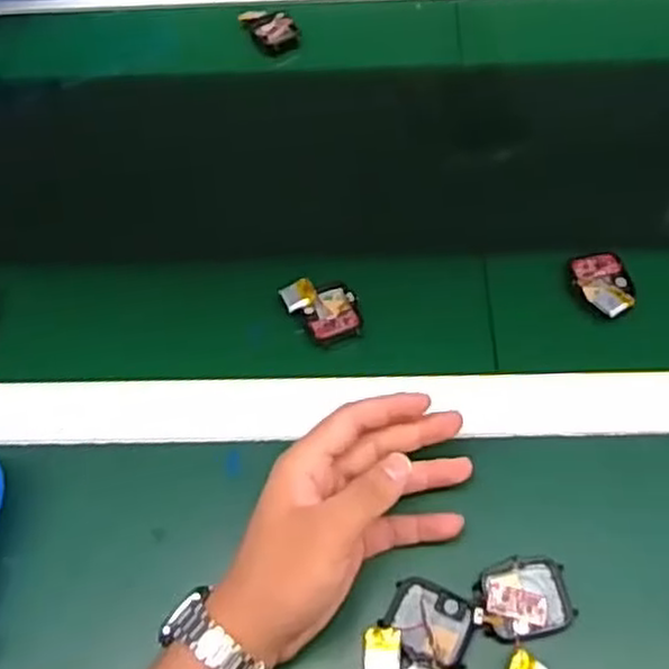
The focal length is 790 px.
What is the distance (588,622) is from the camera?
0.416m

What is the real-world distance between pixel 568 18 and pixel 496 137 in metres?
0.236

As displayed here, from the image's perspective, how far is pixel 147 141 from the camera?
2.579 feet

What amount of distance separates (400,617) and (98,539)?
0.177m

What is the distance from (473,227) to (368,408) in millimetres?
723

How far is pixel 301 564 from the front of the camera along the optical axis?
37.5cm

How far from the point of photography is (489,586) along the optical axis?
1.385 feet

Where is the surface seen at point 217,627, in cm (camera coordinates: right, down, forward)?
(-5.3, 13.4, 37.9)

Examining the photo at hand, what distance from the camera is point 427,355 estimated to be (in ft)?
1.660

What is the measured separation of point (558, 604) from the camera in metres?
0.419

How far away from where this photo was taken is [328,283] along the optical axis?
1.744 feet

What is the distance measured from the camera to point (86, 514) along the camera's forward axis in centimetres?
46.6

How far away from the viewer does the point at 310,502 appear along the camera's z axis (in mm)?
396

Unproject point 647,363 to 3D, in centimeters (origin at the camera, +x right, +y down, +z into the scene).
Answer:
(20.2, 1.7, 50.4)

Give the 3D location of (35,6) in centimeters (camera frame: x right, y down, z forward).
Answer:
(-28.0, -31.0, 72.1)
